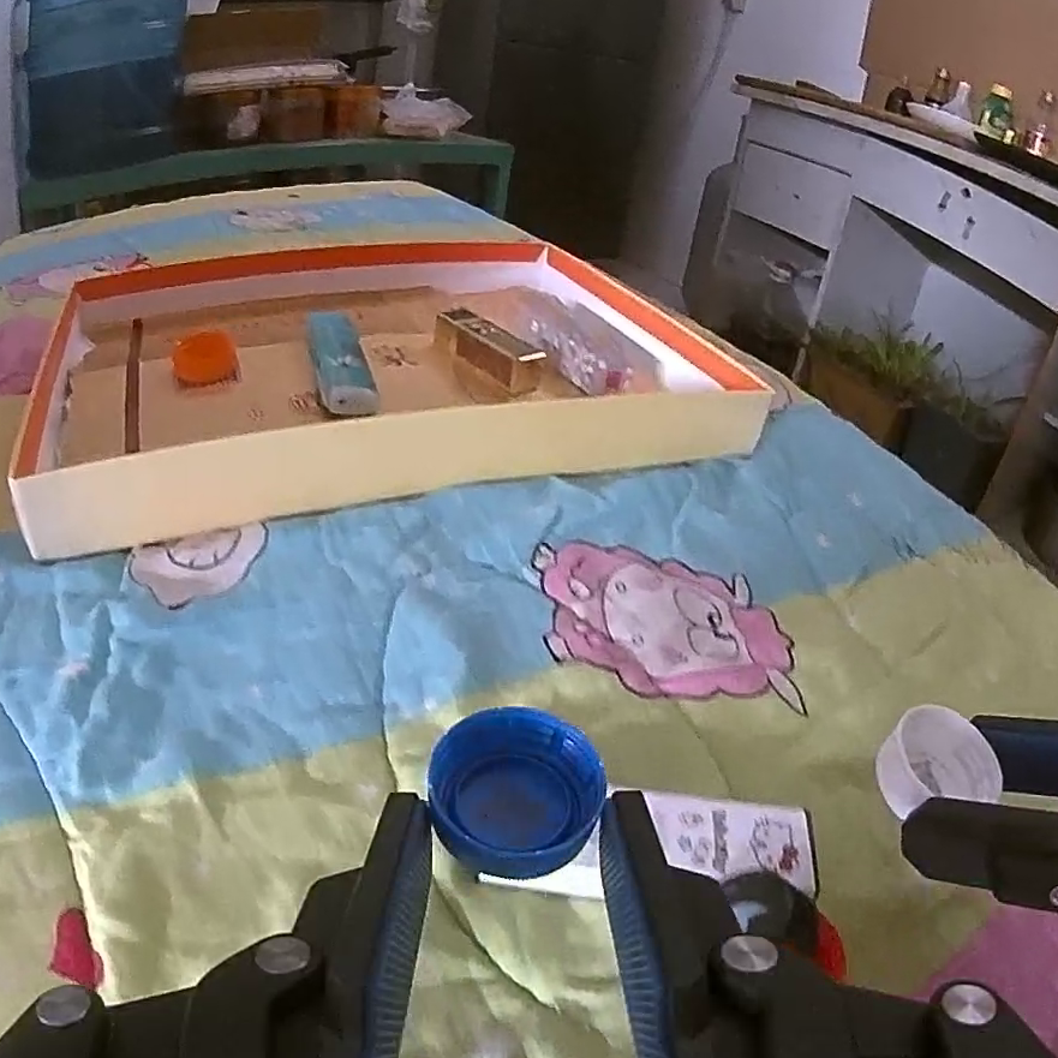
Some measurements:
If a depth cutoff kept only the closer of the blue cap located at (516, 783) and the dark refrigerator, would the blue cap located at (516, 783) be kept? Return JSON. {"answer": "yes"}
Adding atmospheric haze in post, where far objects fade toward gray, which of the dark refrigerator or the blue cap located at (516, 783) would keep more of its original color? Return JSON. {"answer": "the blue cap"}
